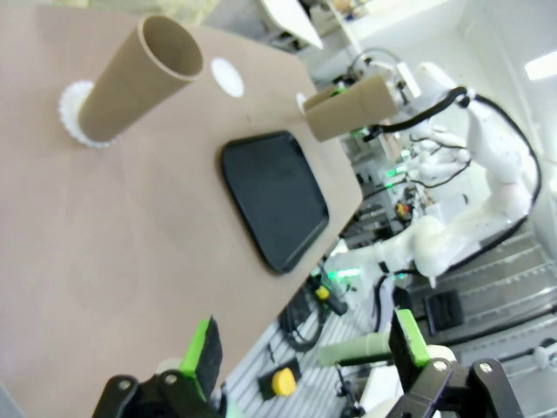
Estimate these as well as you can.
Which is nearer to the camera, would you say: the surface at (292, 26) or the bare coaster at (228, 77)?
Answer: The bare coaster at (228, 77)
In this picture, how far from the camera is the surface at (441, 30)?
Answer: 3.56 metres
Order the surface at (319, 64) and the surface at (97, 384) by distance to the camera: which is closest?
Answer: The surface at (97, 384)
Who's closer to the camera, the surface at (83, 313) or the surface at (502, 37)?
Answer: The surface at (83, 313)
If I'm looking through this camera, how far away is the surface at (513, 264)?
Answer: 3.95 metres
